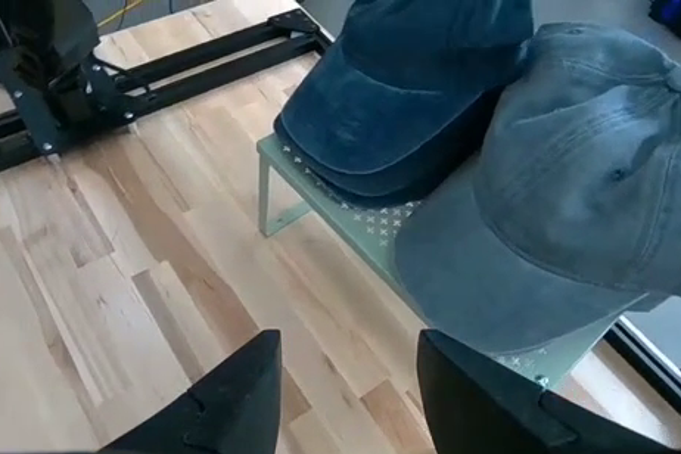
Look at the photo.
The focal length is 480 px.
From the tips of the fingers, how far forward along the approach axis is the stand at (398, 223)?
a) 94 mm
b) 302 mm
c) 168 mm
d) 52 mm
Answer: b) 302 mm
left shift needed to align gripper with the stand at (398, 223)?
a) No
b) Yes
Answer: a) No
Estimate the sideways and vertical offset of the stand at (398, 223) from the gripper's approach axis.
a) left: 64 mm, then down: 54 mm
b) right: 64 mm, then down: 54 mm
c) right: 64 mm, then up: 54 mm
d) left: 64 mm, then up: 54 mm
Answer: b) right: 64 mm, then down: 54 mm
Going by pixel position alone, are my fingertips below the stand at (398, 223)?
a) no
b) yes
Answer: b) yes
